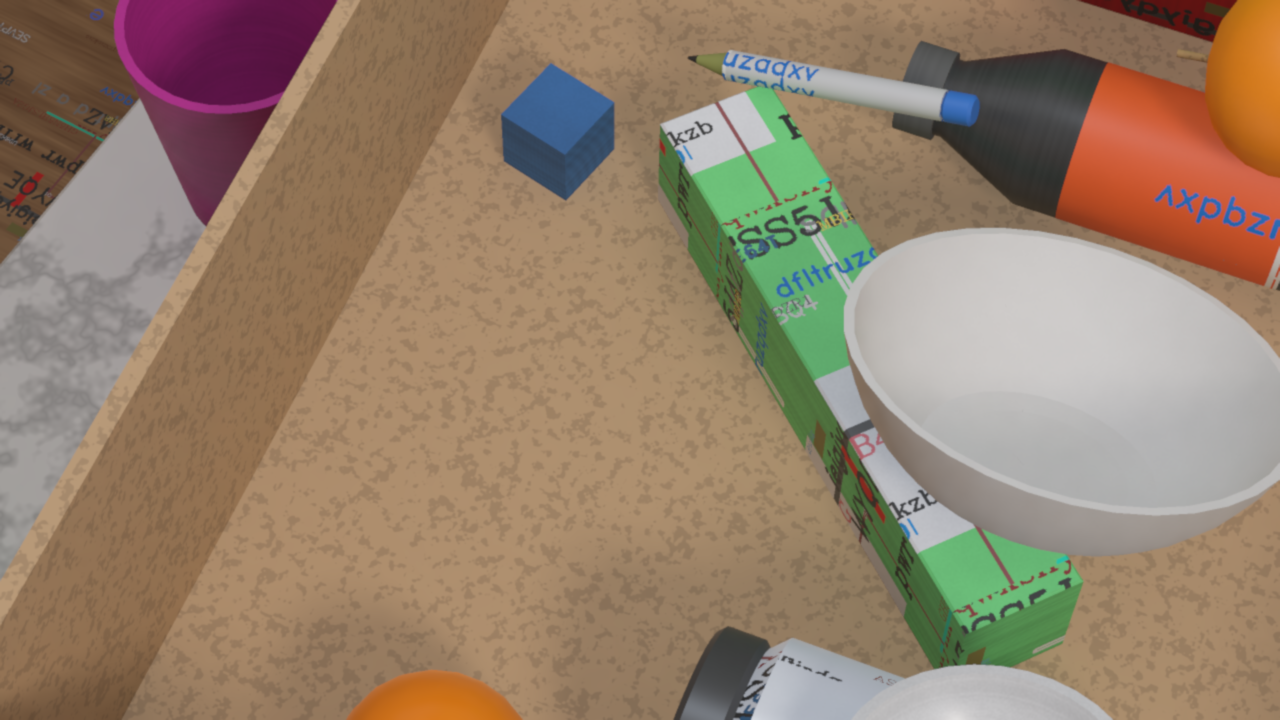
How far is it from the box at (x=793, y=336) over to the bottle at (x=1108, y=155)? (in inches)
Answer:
4.7
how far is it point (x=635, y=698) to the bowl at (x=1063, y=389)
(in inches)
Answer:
6.2
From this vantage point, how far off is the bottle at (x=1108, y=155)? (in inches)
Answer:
33.2
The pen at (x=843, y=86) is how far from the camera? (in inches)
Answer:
33.0
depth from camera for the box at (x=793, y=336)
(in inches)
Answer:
31.9
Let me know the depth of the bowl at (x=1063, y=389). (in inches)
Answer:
31.6
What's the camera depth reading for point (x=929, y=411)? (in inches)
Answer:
30.9
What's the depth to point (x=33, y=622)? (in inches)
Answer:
27.5
